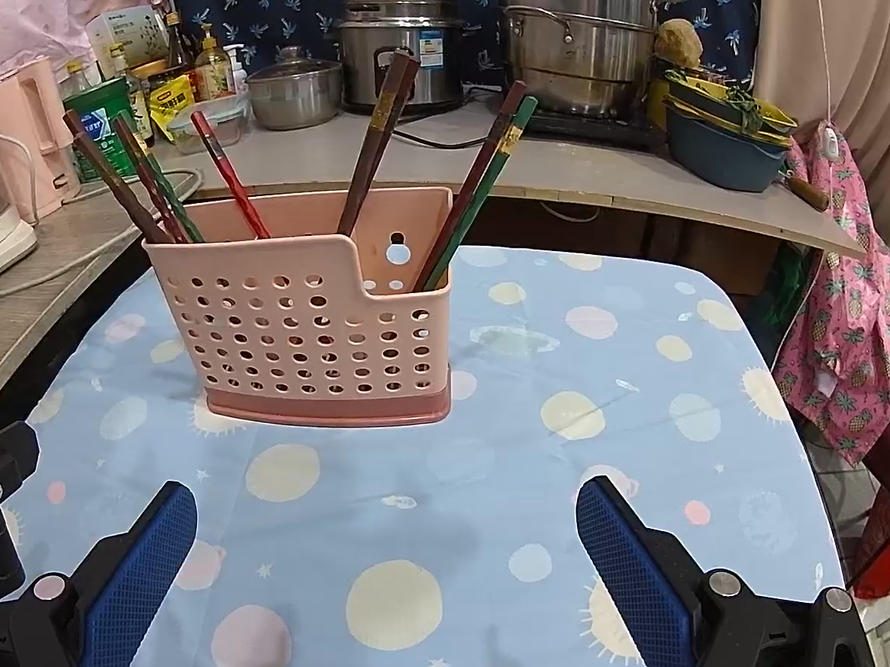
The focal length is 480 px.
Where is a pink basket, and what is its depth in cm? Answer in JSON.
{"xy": [301, 326], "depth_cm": 27.6}
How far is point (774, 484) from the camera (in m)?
0.25
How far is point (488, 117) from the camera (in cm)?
79.4
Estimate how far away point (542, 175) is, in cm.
57.3
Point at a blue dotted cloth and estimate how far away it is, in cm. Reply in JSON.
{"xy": [386, 639], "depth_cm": 21.7}
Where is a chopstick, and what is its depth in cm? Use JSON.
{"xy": [514, 98], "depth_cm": 22.6}
